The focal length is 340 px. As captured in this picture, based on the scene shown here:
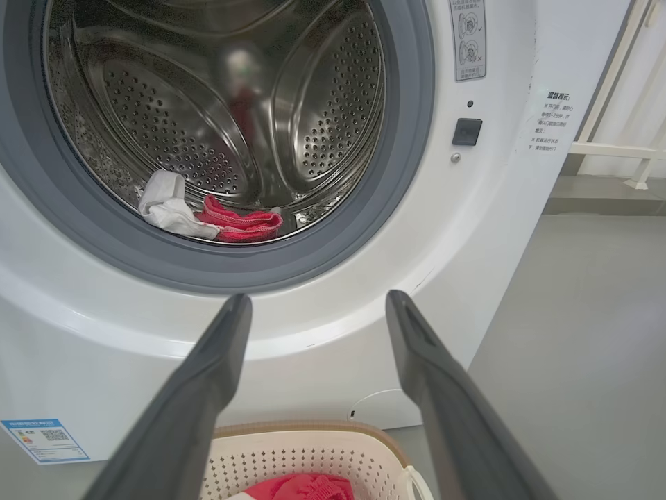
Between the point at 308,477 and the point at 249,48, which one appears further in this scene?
the point at 249,48

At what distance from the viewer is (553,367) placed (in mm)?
689

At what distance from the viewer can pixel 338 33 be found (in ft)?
1.748

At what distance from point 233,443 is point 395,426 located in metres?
0.259

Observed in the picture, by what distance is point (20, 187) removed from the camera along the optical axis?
0.841 feet

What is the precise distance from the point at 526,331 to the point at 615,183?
1197mm

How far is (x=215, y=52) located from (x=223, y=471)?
59.9cm

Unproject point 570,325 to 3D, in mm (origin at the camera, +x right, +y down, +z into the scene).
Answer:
(578, 184, 803)

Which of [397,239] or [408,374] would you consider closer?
[408,374]

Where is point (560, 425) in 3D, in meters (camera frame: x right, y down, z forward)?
(0.405, 0.312, 0.575)

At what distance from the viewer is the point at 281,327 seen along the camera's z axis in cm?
37.9

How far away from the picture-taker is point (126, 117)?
0.572m

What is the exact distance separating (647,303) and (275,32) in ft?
3.684

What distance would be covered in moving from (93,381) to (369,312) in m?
0.314

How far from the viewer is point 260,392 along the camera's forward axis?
41.1 cm

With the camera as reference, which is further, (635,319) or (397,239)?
(635,319)

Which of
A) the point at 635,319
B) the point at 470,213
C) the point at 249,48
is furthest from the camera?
the point at 635,319

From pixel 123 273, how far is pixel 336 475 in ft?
1.187

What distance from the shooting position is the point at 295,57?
0.544 m

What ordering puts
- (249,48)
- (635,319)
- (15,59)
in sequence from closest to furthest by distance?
(15,59) → (249,48) → (635,319)

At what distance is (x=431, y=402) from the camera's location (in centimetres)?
7.0

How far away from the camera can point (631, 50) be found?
1.240 m

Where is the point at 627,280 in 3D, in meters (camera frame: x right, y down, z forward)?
(0.879, 0.090, 0.983)
